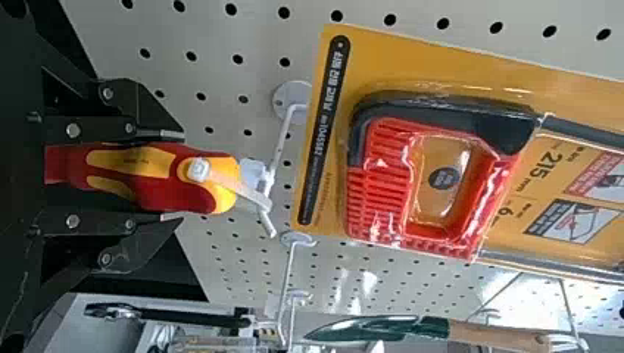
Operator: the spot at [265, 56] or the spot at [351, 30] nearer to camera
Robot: spot at [351, 30]
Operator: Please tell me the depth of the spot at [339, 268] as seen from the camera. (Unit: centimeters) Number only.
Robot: 38.9
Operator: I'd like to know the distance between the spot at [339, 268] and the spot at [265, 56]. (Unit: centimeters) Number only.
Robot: 27.7
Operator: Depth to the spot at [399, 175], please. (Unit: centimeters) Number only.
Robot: 14.6
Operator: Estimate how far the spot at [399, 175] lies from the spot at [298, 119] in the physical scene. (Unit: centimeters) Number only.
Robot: 10.1
